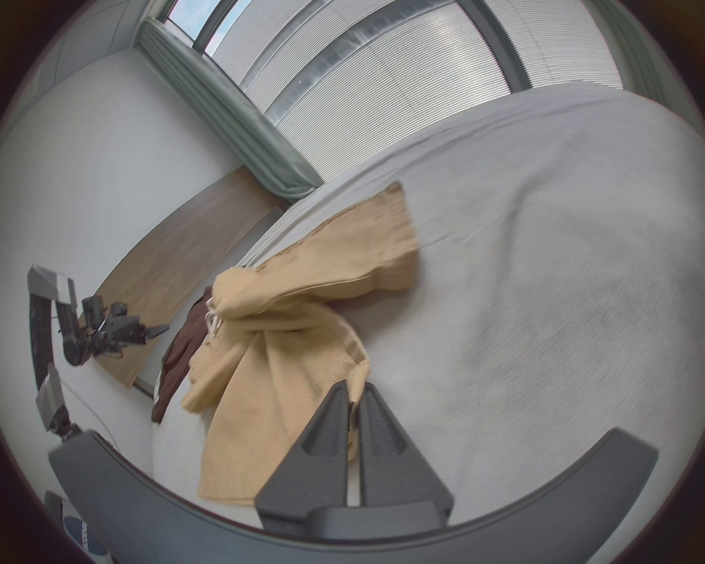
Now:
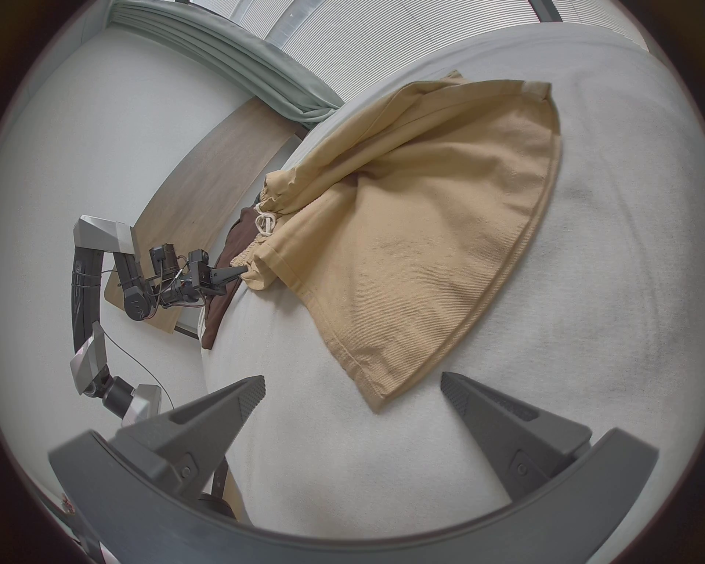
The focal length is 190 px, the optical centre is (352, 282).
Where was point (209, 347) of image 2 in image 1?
[158, 421]
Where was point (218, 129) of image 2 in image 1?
[205, 194]
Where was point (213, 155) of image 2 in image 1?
[196, 219]
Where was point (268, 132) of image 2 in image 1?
[251, 203]
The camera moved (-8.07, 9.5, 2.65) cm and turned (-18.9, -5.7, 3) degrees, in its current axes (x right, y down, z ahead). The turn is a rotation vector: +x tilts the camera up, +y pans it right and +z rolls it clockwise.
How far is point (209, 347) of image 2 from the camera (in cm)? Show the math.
Match in image 1: (158, 421)
Lens distortion: too large to triangulate
Depth by eye: about 38.0 cm
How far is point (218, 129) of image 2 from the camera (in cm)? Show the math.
Match in image 1: (205, 194)
Lens distortion: too large to triangulate
Depth by eye: about 74.1 cm
